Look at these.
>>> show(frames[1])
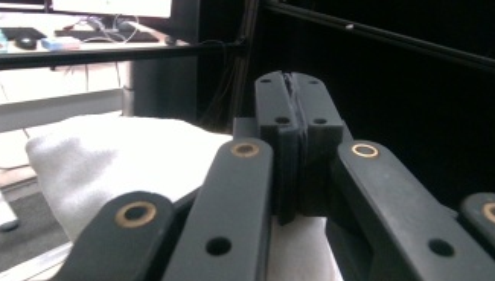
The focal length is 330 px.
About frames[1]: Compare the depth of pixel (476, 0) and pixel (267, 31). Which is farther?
Pixel (267, 31)
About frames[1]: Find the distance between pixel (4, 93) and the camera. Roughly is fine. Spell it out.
One hundred sixty-nine centimetres
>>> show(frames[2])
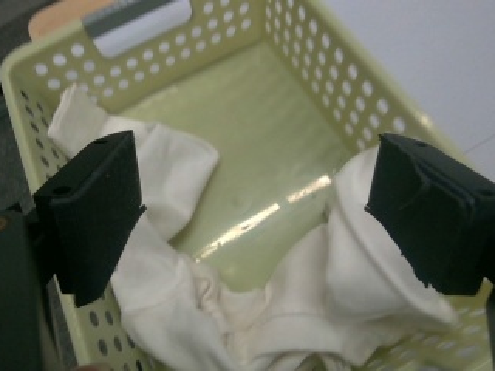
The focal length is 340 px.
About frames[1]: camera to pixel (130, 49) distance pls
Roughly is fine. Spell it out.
One hundred twenty-five centimetres
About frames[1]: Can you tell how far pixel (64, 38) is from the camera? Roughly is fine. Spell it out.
One hundred forty-three centimetres
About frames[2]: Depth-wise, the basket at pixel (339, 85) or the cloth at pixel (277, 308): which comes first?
The cloth
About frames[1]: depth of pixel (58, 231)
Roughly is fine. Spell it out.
One hundred fifty centimetres
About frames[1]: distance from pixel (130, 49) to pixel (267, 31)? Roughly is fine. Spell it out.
Seventy-four centimetres
